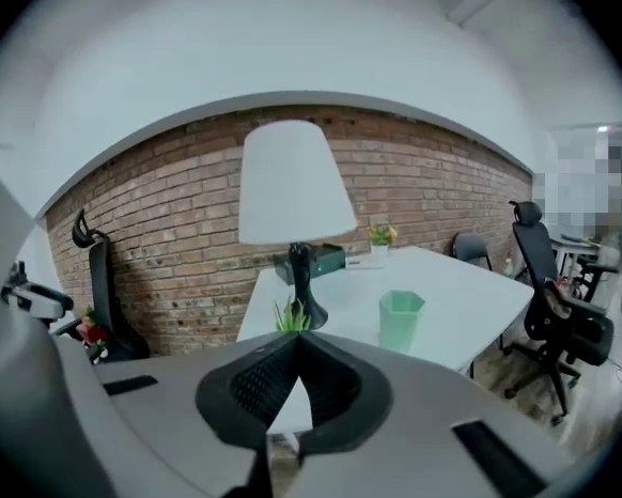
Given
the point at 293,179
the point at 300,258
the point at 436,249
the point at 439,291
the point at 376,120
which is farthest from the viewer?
the point at 436,249

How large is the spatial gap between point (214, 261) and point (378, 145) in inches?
37.57

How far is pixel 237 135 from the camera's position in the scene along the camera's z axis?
1.891 feet

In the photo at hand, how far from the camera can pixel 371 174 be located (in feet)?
2.335

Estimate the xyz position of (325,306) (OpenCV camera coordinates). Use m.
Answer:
(0.038, 0.146, 0.398)

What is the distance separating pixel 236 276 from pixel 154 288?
500 mm

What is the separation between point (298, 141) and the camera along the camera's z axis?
204 millimetres

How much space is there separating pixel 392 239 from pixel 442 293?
29.0 cm

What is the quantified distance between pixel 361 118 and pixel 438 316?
0.849 m

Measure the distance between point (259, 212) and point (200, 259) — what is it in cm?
63.0

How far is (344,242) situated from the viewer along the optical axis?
758mm

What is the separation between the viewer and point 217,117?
0.537 metres

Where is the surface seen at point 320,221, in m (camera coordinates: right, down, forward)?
(0.012, -0.035, 0.208)

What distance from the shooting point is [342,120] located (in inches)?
24.93

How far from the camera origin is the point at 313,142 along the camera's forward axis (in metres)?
0.213

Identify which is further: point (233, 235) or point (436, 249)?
point (436, 249)

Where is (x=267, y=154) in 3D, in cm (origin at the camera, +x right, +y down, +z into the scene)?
(-6.1, -13.7, 21.0)

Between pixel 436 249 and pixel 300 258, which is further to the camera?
pixel 436 249

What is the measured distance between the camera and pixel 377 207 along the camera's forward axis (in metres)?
0.751

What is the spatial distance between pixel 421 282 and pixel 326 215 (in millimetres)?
426

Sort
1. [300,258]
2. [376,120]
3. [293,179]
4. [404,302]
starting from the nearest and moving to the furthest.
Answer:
[293,179]
[404,302]
[300,258]
[376,120]

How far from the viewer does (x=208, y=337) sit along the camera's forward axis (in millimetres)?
745

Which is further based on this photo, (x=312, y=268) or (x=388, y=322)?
(x=312, y=268)
